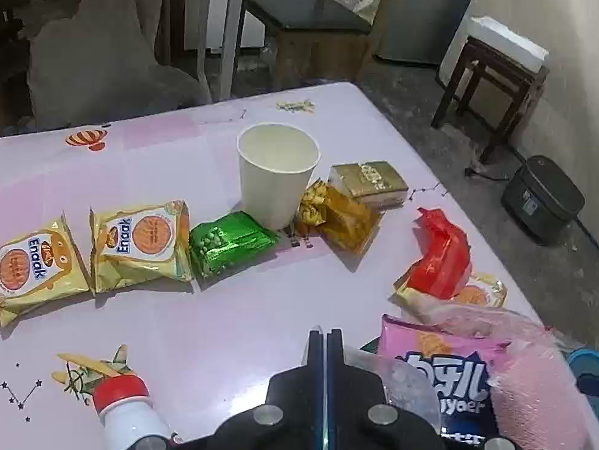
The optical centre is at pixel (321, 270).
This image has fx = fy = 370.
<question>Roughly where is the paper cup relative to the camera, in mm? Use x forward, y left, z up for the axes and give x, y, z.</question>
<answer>(288, 38, 59)</answer>
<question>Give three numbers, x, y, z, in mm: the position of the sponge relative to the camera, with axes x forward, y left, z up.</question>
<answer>(196, -135, -95)</answer>
